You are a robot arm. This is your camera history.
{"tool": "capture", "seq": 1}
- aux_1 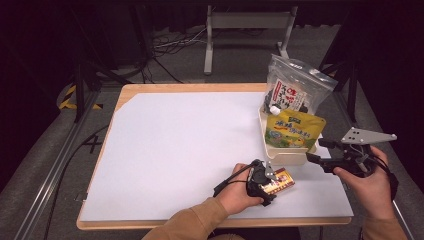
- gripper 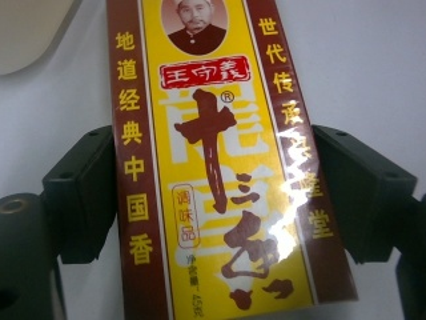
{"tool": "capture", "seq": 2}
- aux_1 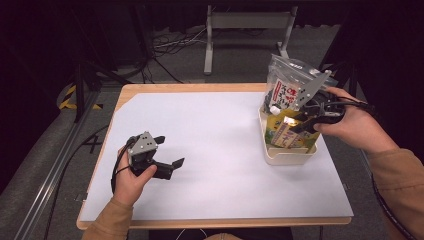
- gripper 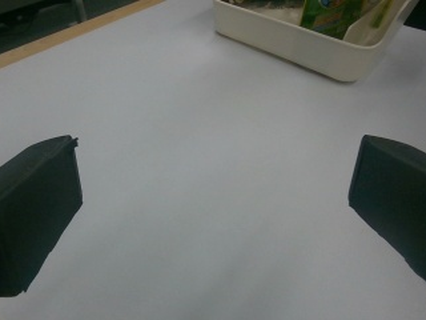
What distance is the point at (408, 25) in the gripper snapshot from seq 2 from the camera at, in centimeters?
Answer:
50.9
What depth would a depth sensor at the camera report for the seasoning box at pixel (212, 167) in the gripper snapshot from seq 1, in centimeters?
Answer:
7.6
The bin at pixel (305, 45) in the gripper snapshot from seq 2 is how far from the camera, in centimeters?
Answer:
34.6
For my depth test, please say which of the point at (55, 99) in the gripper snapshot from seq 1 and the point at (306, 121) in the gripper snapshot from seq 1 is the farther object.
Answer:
point at (55, 99) in the gripper snapshot from seq 1
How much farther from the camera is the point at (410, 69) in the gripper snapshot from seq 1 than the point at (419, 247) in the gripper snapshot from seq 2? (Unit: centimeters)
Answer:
5.6
